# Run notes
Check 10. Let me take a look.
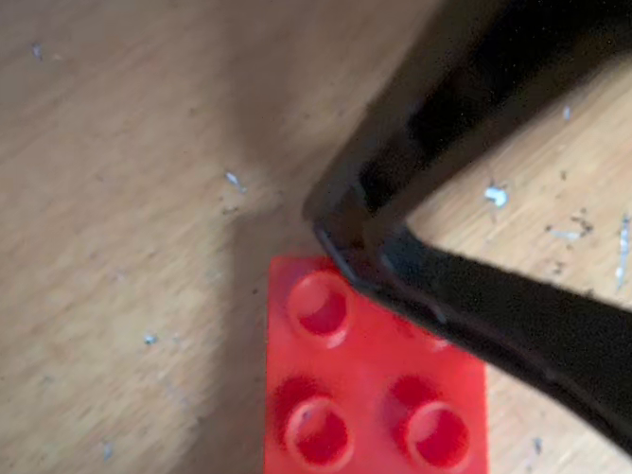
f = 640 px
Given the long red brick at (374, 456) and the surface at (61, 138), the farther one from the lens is the surface at (61, 138).
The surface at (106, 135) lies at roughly 11 centimeters from the camera.
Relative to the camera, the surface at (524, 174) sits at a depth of 12 centimeters.
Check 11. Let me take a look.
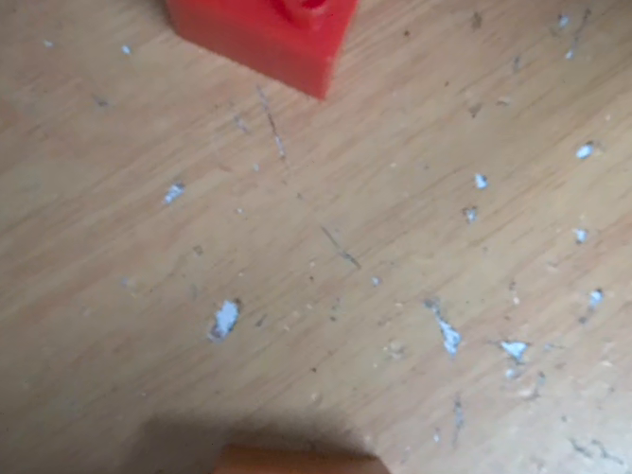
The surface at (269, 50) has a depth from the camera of 11 centimeters.
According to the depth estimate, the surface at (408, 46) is 13 centimeters from the camera.
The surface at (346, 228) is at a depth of 13 centimeters.
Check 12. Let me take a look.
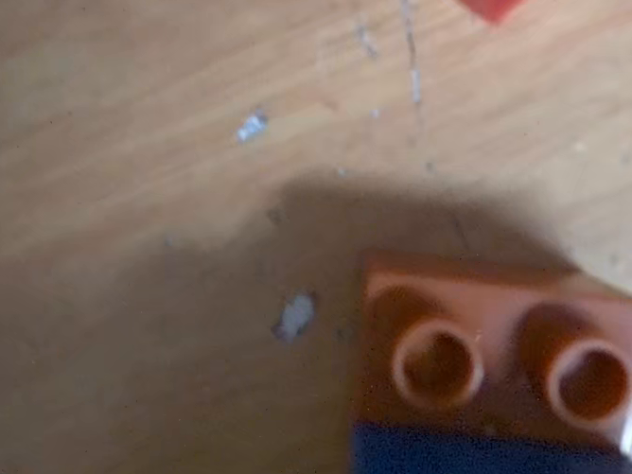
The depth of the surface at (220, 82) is 8 centimeters.
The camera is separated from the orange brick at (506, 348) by 7 centimeters.
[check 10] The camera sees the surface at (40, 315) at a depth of 11 centimeters.
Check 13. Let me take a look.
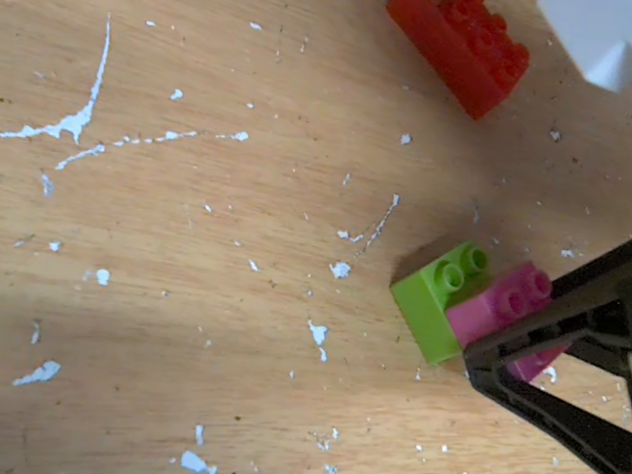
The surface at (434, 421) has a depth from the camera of 23 centimeters.
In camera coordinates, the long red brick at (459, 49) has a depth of 28 centimeters.
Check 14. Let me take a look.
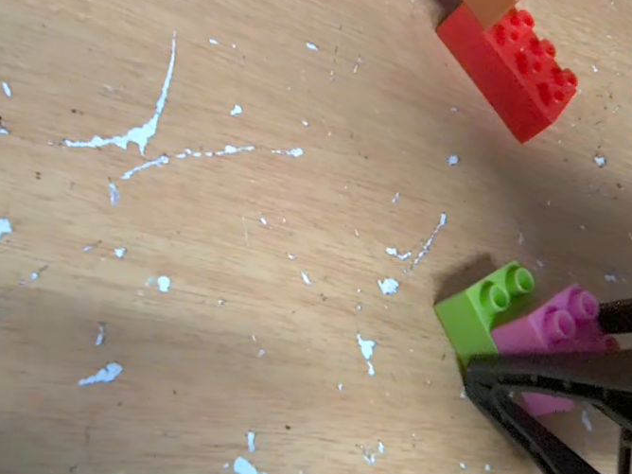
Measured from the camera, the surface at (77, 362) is 17 centimeters away.
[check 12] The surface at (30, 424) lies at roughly 9 centimeters from the camera.
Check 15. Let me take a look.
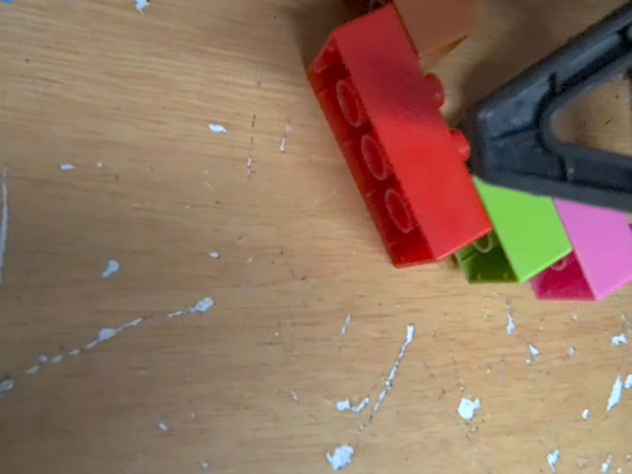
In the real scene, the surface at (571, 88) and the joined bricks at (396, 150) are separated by 5 centimeters, point to point.
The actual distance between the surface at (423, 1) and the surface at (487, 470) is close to 14 centimeters.
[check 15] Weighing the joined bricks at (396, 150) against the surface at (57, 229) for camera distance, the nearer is the surface at (57, 229).
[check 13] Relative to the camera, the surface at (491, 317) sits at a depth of 20 centimeters.
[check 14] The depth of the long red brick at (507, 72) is 29 centimeters.
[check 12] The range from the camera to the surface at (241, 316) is 9 centimeters.
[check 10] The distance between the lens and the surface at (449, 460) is 9 centimeters.
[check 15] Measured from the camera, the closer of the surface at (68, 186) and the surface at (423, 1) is the surface at (68, 186).
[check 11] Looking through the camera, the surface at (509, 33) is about 13 centimeters away.
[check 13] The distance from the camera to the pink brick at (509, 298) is 20 centimeters.
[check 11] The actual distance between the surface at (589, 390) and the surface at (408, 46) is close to 7 centimeters.
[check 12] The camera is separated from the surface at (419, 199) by 9 centimeters.
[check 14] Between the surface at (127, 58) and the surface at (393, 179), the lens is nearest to the surface at (127, 58).
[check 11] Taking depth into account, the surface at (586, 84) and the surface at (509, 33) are 2 centimeters apart.
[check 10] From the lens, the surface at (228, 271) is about 11 centimeters away.
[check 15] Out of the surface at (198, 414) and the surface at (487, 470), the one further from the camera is the surface at (487, 470).
